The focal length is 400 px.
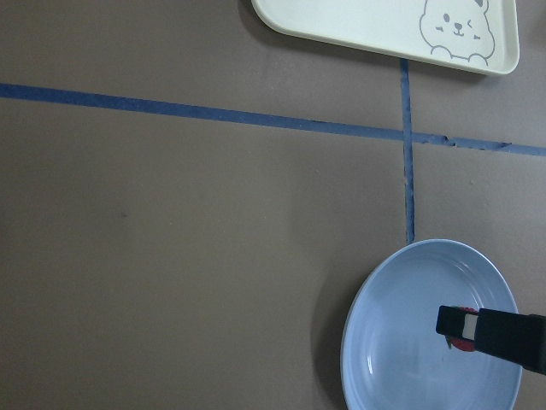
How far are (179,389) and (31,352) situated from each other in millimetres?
102

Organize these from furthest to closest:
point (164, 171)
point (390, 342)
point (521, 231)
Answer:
point (521, 231) → point (390, 342) → point (164, 171)

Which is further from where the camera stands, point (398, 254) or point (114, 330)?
point (398, 254)

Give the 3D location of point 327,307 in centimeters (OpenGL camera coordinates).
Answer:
(4.6, -8.7, -33.7)

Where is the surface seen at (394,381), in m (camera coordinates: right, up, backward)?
(0.106, -0.154, -0.346)

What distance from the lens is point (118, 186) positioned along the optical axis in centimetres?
28.7

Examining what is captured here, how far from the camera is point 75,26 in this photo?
11.28 inches

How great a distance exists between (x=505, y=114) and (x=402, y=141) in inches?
5.71

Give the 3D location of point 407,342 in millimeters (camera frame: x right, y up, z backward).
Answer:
(120, -124, -356)

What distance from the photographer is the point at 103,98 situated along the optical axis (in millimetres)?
289

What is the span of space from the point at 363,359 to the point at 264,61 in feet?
0.870

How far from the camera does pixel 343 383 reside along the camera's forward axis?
0.312 m

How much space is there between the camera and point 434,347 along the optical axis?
36.5 cm

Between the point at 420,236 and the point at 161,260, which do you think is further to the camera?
the point at 420,236

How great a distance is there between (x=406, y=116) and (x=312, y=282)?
0.610 ft

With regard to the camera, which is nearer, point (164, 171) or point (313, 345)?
point (164, 171)

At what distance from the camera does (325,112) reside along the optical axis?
1.162 feet

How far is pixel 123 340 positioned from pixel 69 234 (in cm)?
8.3

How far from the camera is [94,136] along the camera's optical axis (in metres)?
0.284

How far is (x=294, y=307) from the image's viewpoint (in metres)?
0.326

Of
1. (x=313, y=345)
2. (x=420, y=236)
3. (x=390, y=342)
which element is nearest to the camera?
(x=313, y=345)

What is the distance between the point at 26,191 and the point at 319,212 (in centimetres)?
22.1

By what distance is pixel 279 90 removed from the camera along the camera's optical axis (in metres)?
0.340
